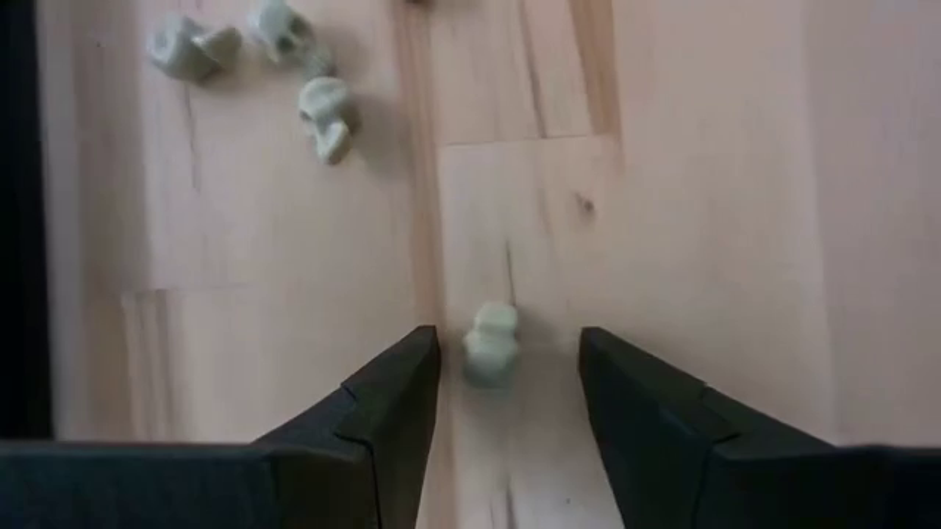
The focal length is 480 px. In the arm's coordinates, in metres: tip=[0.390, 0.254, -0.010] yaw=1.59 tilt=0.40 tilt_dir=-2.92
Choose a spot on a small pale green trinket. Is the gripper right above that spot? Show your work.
Small pale green trinket: at (490, 343)
Spot straight below the gripper: (517, 351)
Gap right in the picture: about -0.006 m
Gap up in the picture: about 0.003 m
Picture right, in the arm's axes = (cos(yaw), sin(yaw)) = (cos(1.59), sin(1.59)) = (-0.019, 1.000)
Picture up, in the arm's axes = (-sin(yaw), cos(yaw)) = (-1.000, -0.019)
Move = gap right * picture right + gap up * picture up = -0.006 * (-0.019, 1.000) + 0.003 * (-1.000, -0.019) = (-0.003, -0.006) m
New position = tip + move = (0.390, 0.254) + (-0.003, -0.006) = (0.387, 0.248) m
Length of the move = sqrt((-0.003)^2 + (-0.006)^2) = 0.007 m
Lined up (within 0.02 m)? 0.007 < 0.02, so yes
